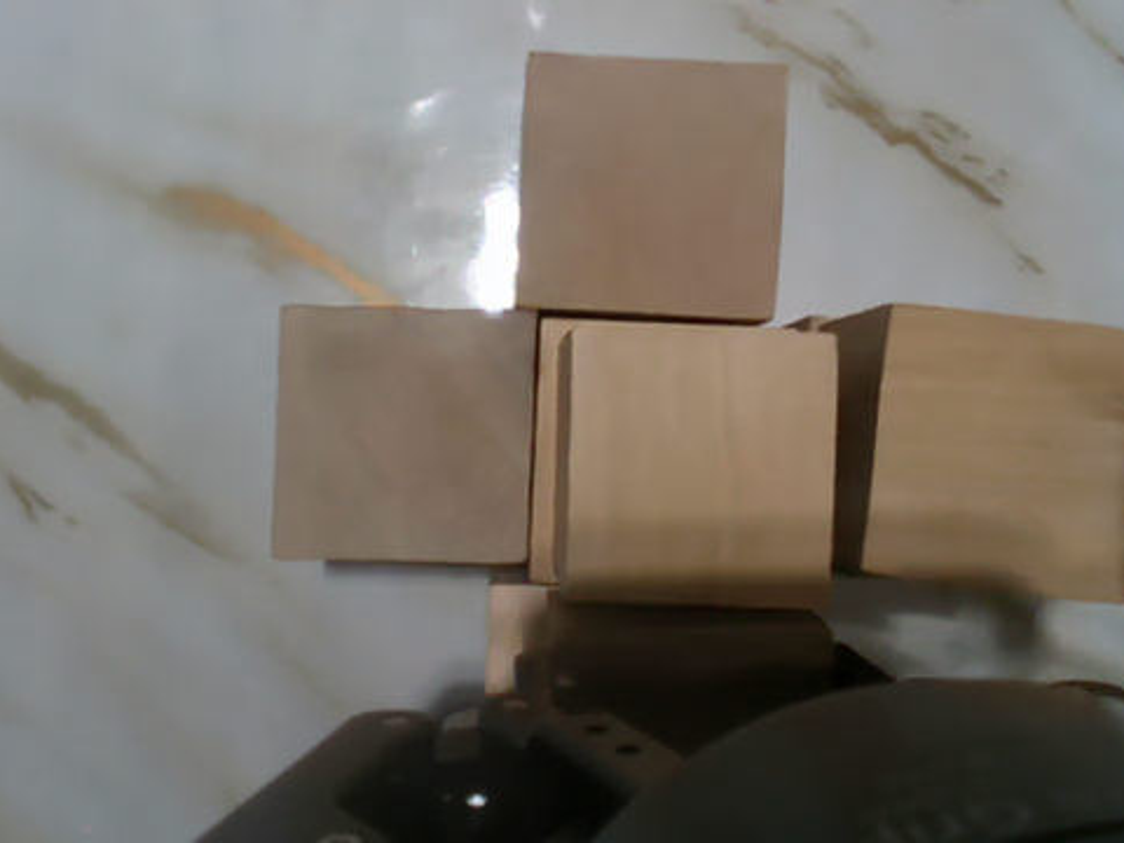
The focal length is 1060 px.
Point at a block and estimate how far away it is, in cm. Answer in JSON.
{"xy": [403, 396], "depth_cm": 23.8}
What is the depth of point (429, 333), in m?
0.238
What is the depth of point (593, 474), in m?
0.193
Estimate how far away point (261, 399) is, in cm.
29.9
